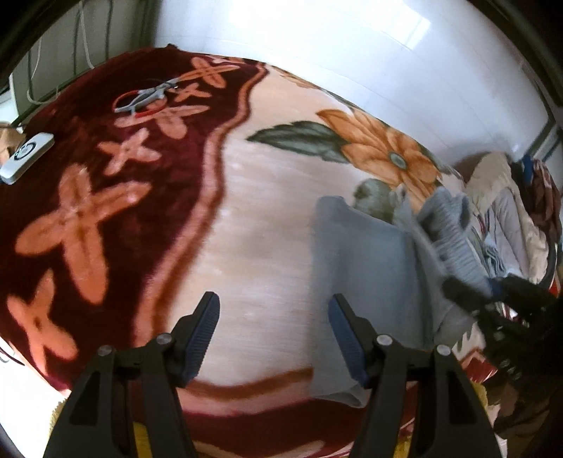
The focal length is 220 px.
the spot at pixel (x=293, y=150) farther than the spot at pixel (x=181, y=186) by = 0.111m
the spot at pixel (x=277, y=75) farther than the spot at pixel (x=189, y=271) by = 0.316m
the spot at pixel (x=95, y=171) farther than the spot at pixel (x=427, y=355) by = 0.129m
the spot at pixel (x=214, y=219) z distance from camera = 0.211m
